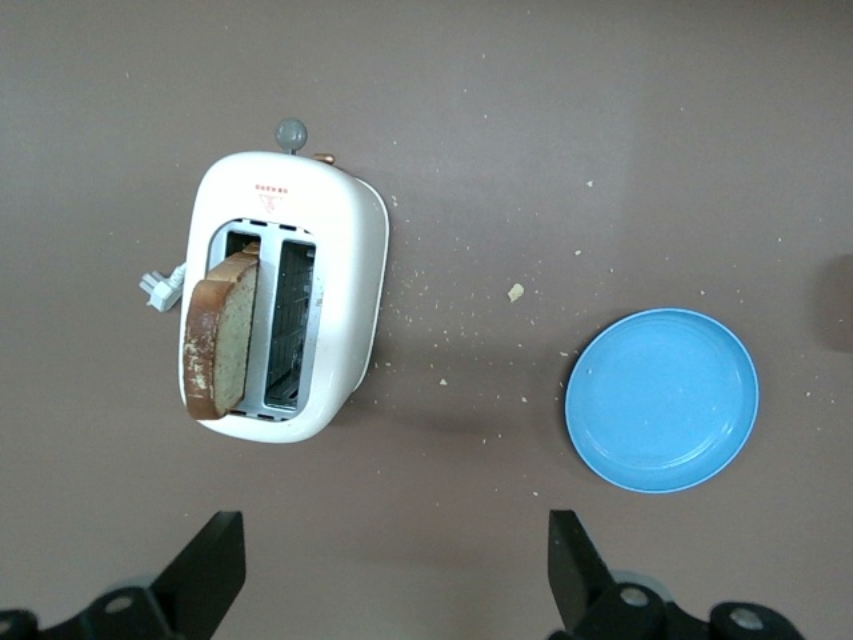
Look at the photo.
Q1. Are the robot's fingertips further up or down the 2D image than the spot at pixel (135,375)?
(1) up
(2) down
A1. (2) down

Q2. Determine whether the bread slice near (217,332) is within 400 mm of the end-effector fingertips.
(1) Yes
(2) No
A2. (1) Yes

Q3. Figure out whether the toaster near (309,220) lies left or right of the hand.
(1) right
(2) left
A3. (2) left

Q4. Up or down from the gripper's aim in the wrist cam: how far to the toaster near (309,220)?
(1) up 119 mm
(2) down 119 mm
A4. (1) up 119 mm

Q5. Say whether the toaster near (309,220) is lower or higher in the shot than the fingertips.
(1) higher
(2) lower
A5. (1) higher

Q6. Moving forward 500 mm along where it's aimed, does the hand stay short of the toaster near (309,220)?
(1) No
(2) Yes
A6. (1) No

